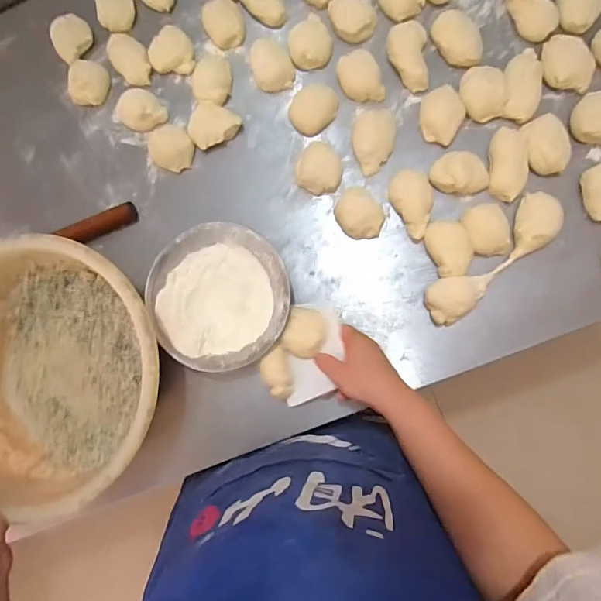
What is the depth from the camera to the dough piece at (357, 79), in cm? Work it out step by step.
Edge pixels: (360, 49), (360, 103)
Actual size parallel to the image plane ≈ 7.4 cm
Size in pixels = 103 - 49 = 54 px
Focal length ≈ 430 px
Depth = focal length × actual size / size in pixels = 430 × 7.4 / 54 = 58.9 cm
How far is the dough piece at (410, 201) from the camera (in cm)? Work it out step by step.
Edge pixels: (392, 178), (424, 234)
Actual size parallel to the image plane ≈ 8.6 cm
Size in pixels = √((424 - 392)² + (234 - 178)²) = 64 px
Depth = focal length × actual size / size in pixels = 430 × 8.6 / 64 = 57.8 cm
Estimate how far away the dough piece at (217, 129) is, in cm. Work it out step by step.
Edge pixels: (187, 126), (241, 126)
Actual size parallel to the image plane ≈ 7.8 cm
Size in pixels = 241 - 187 = 54 px
Depth = focal length × actual size / size in pixels = 430 × 7.8 / 54 = 62.1 cm
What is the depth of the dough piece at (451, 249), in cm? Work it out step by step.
Edge pixels: (445, 220), (445, 277)
Actual size parallel to the image plane ≈ 7.6 cm
Size in pixels = 277 - 220 = 57 px
Depth = focal length × actual size / size in pixels = 430 × 7.6 / 57 = 57.3 cm
